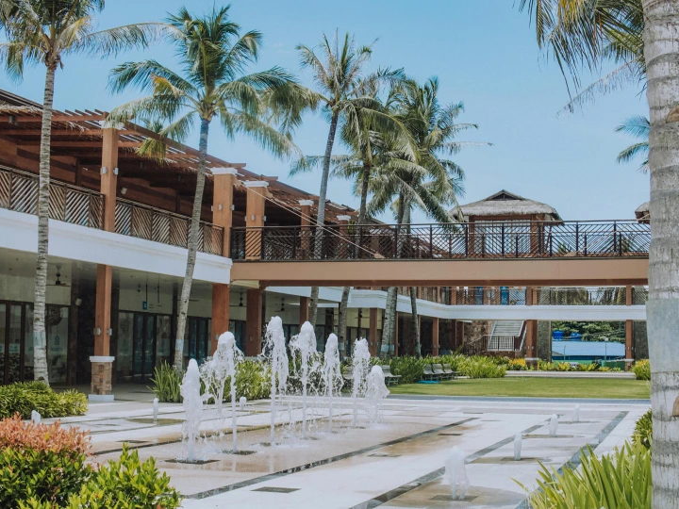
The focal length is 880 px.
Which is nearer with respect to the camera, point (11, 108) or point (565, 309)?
point (11, 108)

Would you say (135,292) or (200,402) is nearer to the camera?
(200,402)

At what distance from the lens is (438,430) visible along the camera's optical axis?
15.8 metres

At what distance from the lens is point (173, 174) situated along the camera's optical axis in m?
27.7

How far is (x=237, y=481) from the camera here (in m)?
9.78

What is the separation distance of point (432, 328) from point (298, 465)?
4102cm

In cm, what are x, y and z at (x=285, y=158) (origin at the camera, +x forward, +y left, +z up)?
(2486, 153, 271)

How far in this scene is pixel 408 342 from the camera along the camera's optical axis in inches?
2090

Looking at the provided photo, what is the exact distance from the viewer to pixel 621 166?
35.7 meters

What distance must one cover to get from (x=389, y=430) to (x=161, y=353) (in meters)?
18.2

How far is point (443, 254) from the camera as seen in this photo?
26400 mm

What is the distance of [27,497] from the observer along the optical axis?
586cm

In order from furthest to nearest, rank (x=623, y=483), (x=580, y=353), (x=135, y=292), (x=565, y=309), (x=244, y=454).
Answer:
(x=580, y=353) → (x=565, y=309) → (x=135, y=292) → (x=244, y=454) → (x=623, y=483)

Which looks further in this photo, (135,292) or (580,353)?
(580,353)

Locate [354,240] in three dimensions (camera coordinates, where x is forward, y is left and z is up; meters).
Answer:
(28.01, -0.47, 0.44)

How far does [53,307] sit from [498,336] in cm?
3277

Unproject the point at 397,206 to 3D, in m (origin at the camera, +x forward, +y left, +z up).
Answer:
(41.59, -2.75, 2.26)

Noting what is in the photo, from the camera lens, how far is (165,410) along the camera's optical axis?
1895cm

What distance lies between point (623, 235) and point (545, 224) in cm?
214

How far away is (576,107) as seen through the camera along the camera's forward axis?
15616mm

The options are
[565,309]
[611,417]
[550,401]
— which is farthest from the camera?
[565,309]

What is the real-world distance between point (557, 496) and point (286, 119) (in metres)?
21.3

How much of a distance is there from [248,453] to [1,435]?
6132mm
